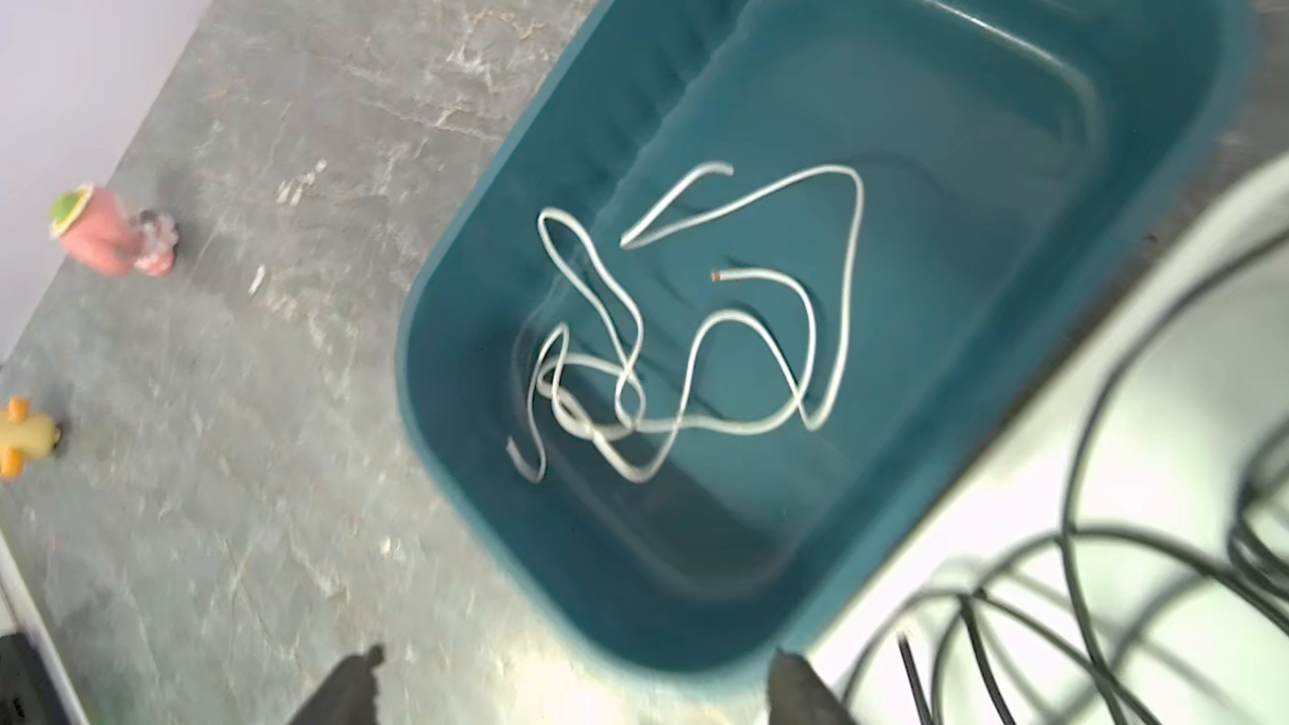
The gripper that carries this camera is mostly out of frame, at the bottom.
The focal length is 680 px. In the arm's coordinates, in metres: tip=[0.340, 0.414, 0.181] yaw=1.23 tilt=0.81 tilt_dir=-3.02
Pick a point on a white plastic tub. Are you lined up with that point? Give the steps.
White plastic tub: pixel (1177, 452)
Spot straight below the gripper: (759, 565)
Error right in the image ≈ 0.120 m
Error up in the image ≈ 0.034 m
Image right, in the arm's axes = (cos(yaw), sin(yaw)) = (cos(1.23), sin(1.23)) = (0.334, 0.942)
Image up, in the arm's axes = (-sin(yaw), cos(yaw)) = (-0.942, 0.334)
Move = error right × image right + error up × image up = 0.120 × (0.334, 0.942) + 0.034 × (-0.942, 0.334) = (0.008, 0.124) m
New position = tip + move = (0.340, 0.414) + (0.008, 0.124) = (0.348, 0.538) m
Length of the move = √(0.008² + 0.124²) = 0.124 m
Lined up (within 0.02 m)? 0.124 ≥ 0.02, so no
